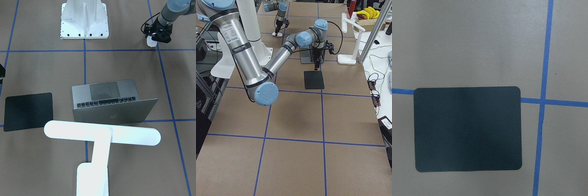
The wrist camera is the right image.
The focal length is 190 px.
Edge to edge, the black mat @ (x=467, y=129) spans 20.9 centimeters.
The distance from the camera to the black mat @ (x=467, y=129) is 37.0 centimeters.
